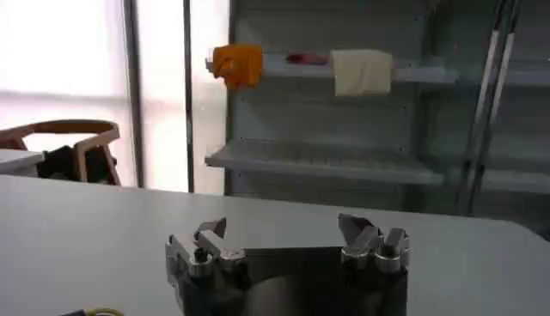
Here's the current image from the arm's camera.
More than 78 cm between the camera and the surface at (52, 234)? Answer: Nope.
